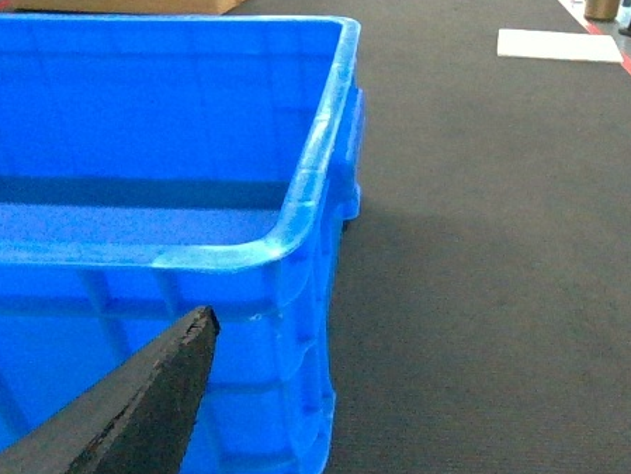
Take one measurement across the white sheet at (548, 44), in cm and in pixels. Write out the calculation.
True size: about 21.3 cm
Edges: (498, 42), (619, 49)
Apparent size = sqrt((619 - 498)^2 + (49 - 42)^2) = 121 px
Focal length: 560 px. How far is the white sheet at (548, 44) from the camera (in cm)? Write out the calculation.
Distance from the camera = focal length * true size / apparent size = 560 * 21.3 / 121 = 98.6 cm
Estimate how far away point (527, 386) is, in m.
0.359
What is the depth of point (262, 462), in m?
0.274
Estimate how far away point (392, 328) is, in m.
0.400
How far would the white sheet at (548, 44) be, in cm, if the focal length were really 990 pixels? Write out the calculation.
Distance from the camera = focal length * true size / apparent size = 990 * 21.3 / 121 = 174.3 cm
